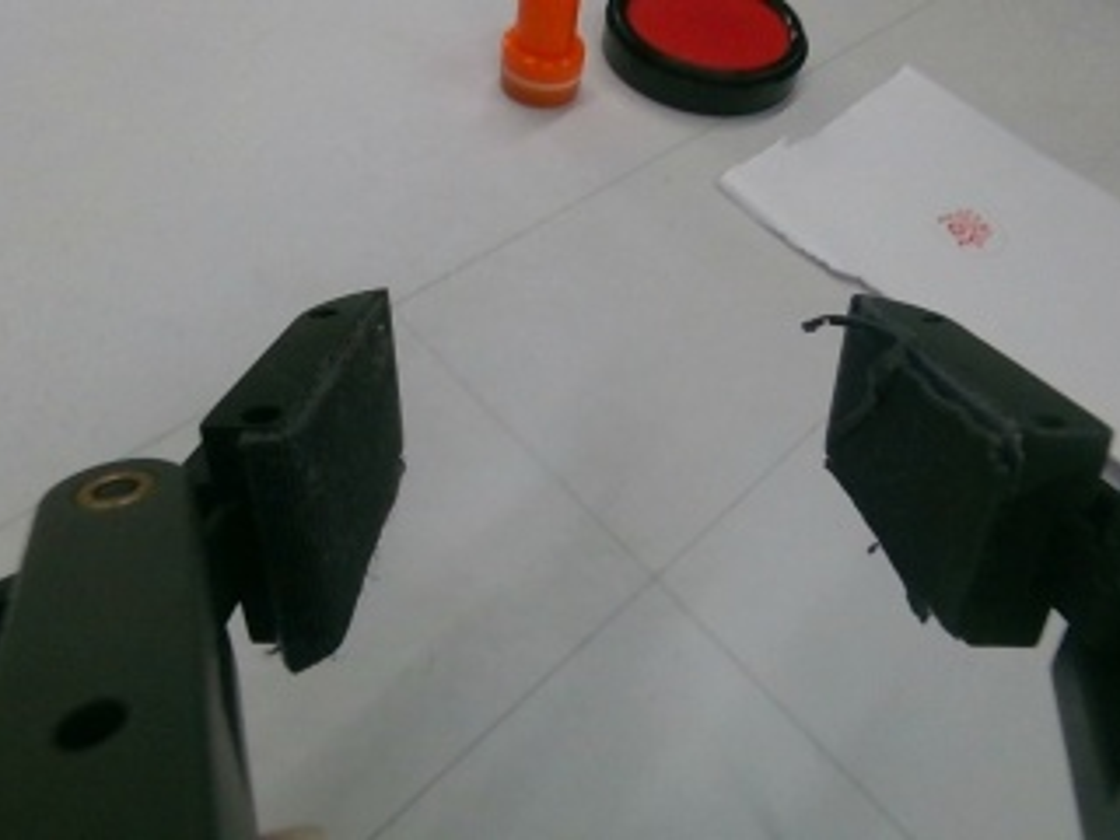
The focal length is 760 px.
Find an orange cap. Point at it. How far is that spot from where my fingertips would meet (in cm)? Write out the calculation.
Where the fingertips would meet: pixel (600, 387), depth ≈ 10.8 cm
Orange cap: pixel (544, 50), depth ≈ 22.8 cm
Forward = object depth - fingertip depth = 22.8 - 10.8 = 12.0 cm
Right of the fingertips ≈ -1.2 cm
Down from the fingertips ≈ -10.7 cm
Total distance = √(forward² + right² + down²) = √(12.0² + (-1.2)² + (-10.7)²) = 16.1 cm
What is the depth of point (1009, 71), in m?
0.28
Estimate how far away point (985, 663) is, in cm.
15.6
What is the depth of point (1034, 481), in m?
0.08
